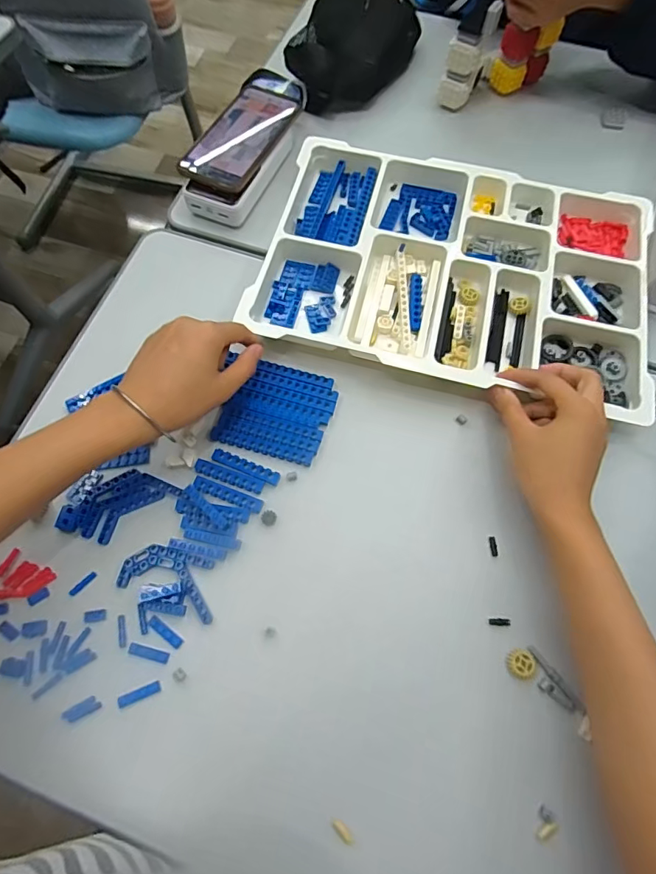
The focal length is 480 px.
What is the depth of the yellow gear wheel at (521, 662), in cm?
37.1
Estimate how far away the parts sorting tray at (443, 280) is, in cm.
49.2
